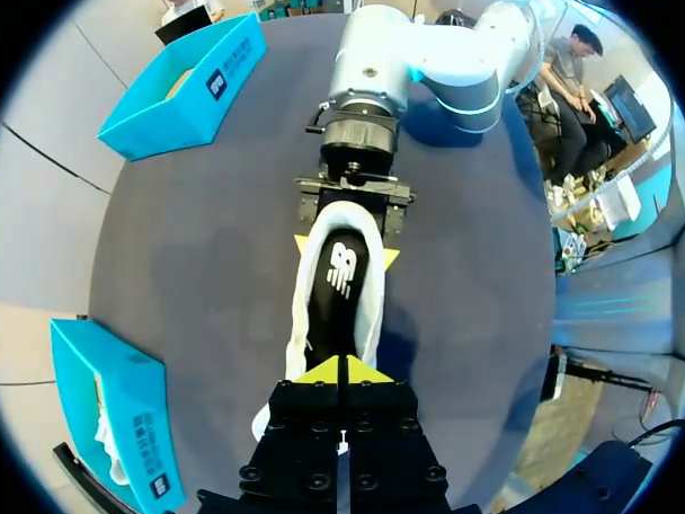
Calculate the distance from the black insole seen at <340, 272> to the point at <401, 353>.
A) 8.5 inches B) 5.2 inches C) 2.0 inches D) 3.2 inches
B)
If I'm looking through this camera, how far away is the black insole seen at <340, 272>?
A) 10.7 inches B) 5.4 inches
A)
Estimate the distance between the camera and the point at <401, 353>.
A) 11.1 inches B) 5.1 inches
A)
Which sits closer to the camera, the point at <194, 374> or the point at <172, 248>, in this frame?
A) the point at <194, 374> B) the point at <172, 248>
A)
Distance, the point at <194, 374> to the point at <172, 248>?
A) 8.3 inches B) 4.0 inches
A)
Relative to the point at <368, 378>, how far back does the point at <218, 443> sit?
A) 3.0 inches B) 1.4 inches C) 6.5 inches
C)
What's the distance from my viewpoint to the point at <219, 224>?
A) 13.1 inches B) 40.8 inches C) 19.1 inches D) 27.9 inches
A)
